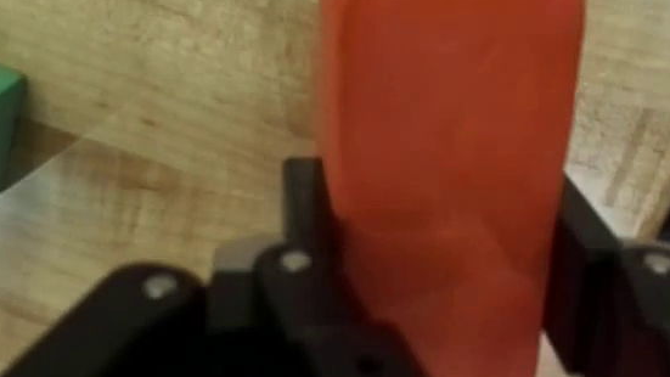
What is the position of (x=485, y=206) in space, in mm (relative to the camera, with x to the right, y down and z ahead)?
(24, 3, 146)

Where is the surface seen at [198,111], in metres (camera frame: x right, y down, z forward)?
(-0.036, -0.020, 0.230)

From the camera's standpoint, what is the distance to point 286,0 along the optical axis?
21.7 centimetres

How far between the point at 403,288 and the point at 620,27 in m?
0.101

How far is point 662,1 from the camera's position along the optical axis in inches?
8.31

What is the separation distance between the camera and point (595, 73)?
219mm

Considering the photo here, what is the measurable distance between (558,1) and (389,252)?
0.047 meters

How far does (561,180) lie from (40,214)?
15.4cm

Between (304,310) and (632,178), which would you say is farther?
(632,178)

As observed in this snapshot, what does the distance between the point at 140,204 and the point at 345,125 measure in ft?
0.389

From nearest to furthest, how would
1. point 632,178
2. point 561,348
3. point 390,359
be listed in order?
point 390,359 < point 561,348 < point 632,178

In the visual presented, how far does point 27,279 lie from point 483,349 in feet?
0.487

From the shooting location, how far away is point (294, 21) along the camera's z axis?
0.218m

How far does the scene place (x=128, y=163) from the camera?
0.237m

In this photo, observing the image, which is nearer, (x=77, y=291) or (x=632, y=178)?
(x=632, y=178)

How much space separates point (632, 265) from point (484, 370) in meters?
0.039

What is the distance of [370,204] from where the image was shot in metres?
0.143

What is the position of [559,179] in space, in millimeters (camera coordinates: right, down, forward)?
(36, -2, 147)

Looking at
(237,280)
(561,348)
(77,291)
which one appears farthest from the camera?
(77,291)

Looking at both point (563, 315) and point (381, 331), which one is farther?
point (563, 315)

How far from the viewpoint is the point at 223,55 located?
0.732 feet

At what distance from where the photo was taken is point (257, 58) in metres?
0.223

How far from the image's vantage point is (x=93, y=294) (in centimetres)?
11.5
